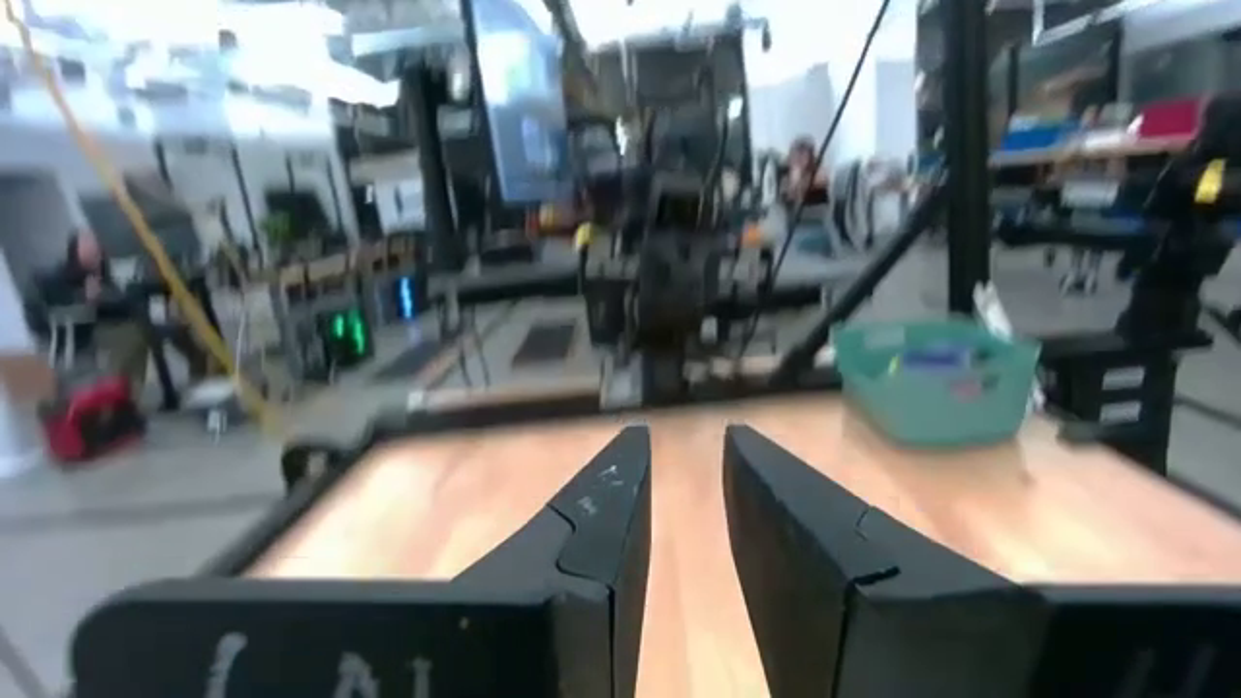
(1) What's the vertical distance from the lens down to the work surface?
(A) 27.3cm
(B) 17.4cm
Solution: (A)
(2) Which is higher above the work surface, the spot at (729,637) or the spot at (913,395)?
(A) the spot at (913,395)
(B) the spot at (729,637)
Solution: (A)
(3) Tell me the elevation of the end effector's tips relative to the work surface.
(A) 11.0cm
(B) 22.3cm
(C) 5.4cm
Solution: (B)
